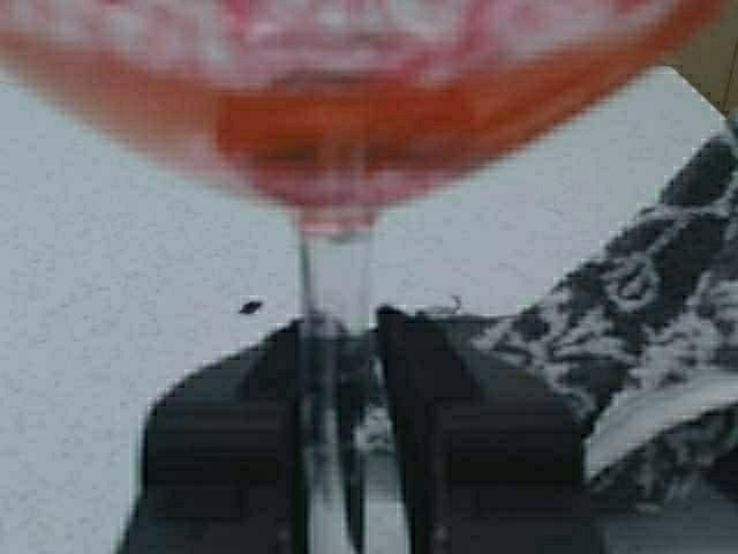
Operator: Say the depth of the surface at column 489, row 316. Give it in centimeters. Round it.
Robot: ~25 centimetres
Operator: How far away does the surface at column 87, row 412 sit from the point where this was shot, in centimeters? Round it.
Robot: ~21 centimetres
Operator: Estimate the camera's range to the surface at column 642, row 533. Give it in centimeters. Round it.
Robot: ~17 centimetres
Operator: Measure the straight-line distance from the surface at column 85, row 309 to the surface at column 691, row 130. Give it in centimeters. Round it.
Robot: ~33 centimetres
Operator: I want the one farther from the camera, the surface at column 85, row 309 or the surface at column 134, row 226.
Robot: the surface at column 134, row 226
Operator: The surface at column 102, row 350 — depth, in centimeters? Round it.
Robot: ~23 centimetres
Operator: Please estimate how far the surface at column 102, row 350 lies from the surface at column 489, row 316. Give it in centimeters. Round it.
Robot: ~12 centimetres
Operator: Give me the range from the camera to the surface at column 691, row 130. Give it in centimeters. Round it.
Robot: ~41 centimetres
